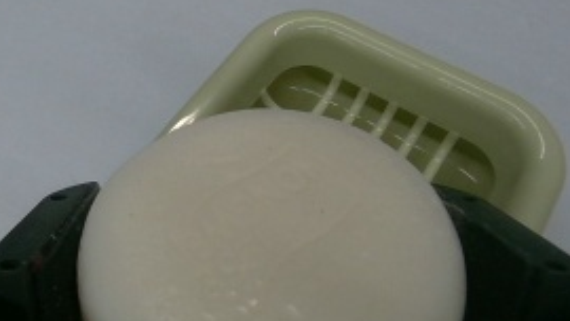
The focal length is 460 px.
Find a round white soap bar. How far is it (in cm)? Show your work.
Position in the image: (273, 271)
Edges: (79, 279), (463, 279)
Size in pixels = 463 − 79 = 384 px
Actual size ≈ 5.9 cm
Distance = focal length × actual size ÷ size in pixels = 460 × 5.9 ÷ 384 = 7.1 cm
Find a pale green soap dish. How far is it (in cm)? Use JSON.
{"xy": [313, 64], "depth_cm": 13.2}
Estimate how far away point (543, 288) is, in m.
0.066
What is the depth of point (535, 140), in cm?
10.6
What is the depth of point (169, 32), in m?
0.171
